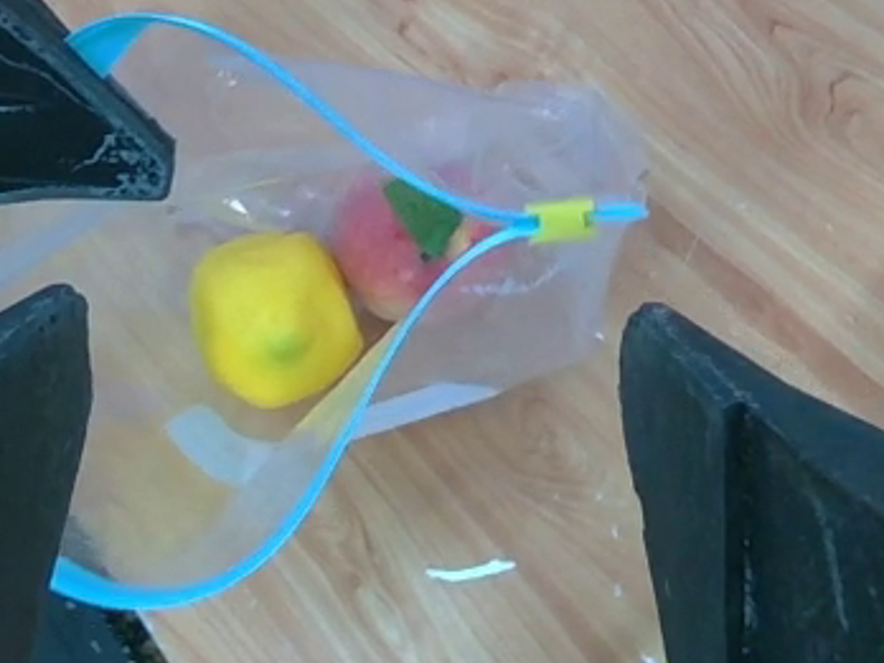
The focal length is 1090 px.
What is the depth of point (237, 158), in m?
0.518
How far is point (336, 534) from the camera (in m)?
0.427
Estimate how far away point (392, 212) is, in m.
0.455
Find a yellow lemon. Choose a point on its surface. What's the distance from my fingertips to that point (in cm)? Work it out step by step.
Where the fingertips would meet: at (351, 316), depth ≈ 14.9 cm
Yellow lemon: at (275, 328), depth ≈ 39.5 cm
Ahead = object depth − fingertip depth = 39.5 − 14.9 = 24.6 cm
Right of the fingertips ≈ -3.7 cm
Down from the fingertips ≈ 3.4 cm
Distance = √(ahead² + right² + down²) = √(24.6² + (-3.7)² + 3.4²) = 25.1 cm
